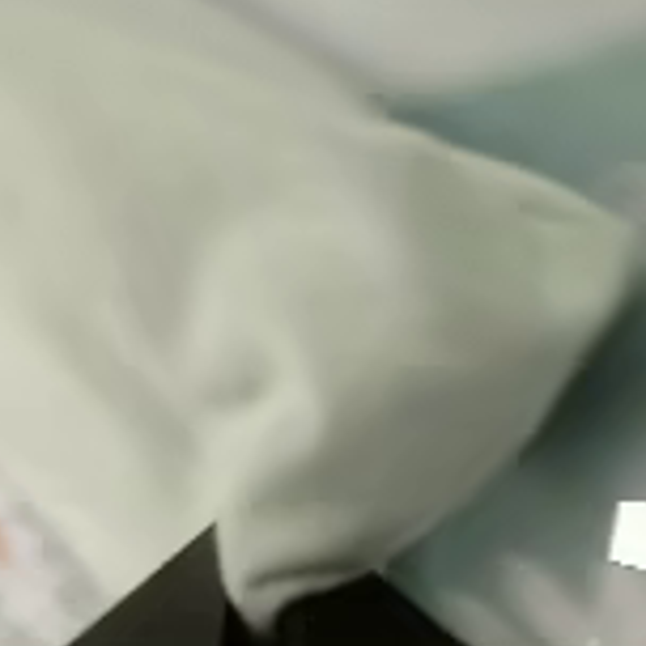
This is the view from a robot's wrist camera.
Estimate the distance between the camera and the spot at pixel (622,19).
12.8 centimeters
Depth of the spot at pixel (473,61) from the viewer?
14.7 centimeters
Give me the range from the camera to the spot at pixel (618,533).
16.4 centimeters
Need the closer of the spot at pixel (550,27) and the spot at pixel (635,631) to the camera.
the spot at pixel (550,27)
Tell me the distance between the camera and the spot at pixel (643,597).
16.5 centimeters
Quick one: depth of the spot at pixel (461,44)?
14.7 centimeters
